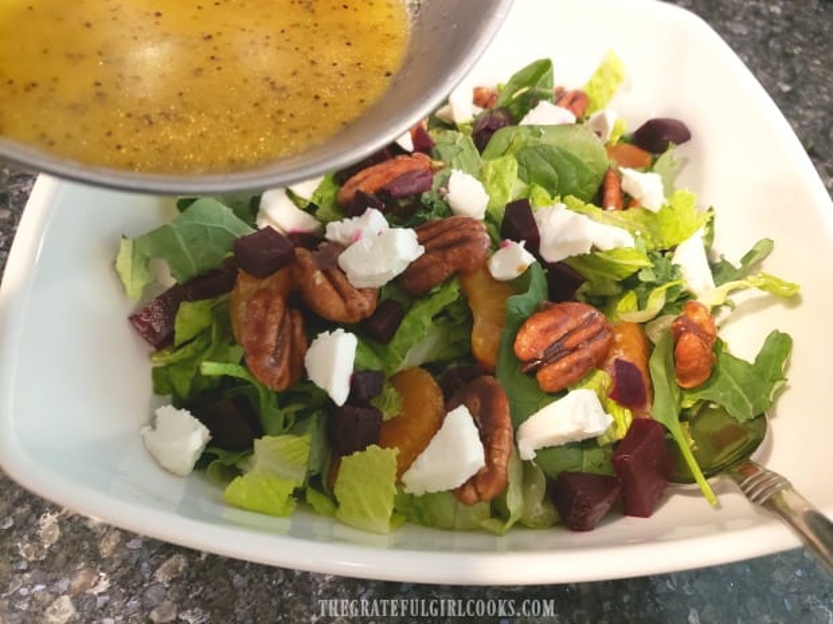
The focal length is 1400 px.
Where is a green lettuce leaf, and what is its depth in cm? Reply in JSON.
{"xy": [673, 407], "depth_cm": 38.1}
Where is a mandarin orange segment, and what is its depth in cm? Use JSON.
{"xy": [413, 416], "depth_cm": 37.2}
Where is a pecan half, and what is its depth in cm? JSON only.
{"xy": [489, 435], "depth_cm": 36.1}
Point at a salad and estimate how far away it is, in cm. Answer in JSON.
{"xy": [454, 320], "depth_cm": 39.5}
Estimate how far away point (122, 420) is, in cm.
36.8
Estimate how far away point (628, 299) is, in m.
0.406
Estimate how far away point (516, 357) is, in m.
0.378
